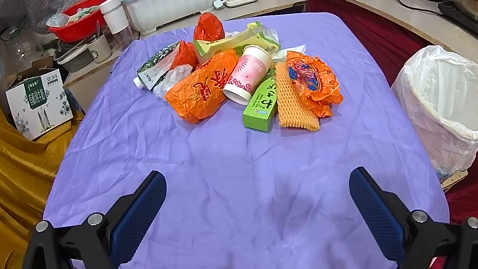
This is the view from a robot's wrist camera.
### Before I go further, how long is the pink paper cup seen at (250,74)?
10.3cm

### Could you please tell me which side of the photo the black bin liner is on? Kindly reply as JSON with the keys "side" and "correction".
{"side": "right", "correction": "The bin liner is white, not black."}

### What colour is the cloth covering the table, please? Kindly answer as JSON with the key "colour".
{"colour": "purple"}

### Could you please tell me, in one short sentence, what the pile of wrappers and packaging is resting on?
The pile is resting on a table covered with a cloth.

